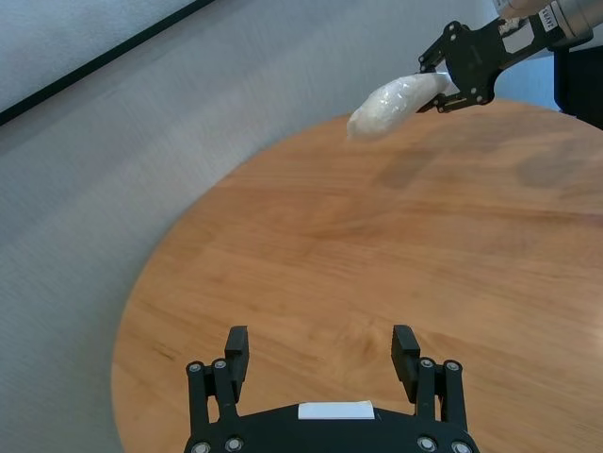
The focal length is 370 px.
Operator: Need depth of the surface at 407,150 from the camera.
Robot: Approximately 494 mm.
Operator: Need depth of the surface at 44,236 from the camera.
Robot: Approximately 507 mm.
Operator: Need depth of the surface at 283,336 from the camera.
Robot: Approximately 355 mm.
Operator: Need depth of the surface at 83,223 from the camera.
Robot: Approximately 534 mm.
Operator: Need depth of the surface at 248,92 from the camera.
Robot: Approximately 635 mm.
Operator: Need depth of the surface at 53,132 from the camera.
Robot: Approximately 477 mm.
